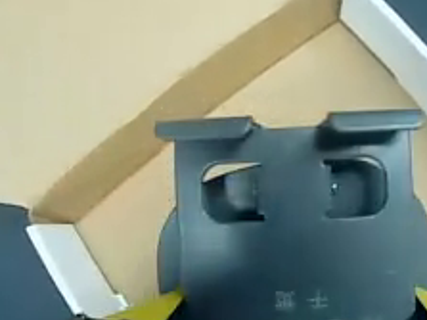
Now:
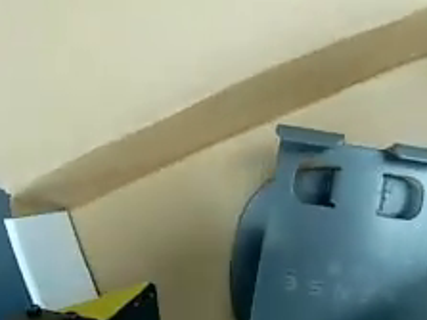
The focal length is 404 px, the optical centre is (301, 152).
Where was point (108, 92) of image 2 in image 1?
[90, 114]
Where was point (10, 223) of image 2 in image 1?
[33, 230]
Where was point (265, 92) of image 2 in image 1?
[199, 88]
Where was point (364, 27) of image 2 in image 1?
[254, 23]
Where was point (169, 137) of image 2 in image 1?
[140, 138]
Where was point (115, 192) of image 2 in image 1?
[108, 201]
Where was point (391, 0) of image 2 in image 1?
[268, 0]
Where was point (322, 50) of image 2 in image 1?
[230, 46]
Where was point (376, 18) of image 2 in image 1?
[260, 15]
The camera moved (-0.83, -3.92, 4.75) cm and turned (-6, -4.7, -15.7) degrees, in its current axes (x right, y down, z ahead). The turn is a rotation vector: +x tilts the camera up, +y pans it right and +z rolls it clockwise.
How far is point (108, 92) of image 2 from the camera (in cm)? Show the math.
Same point in image 1: (90, 114)
Lens distortion: too large to triangulate
Estimated depth ≈ 12.2 cm
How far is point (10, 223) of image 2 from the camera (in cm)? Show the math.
Same point in image 1: (33, 230)
Lens distortion: too large to triangulate
Estimated depth ≈ 12.2 cm
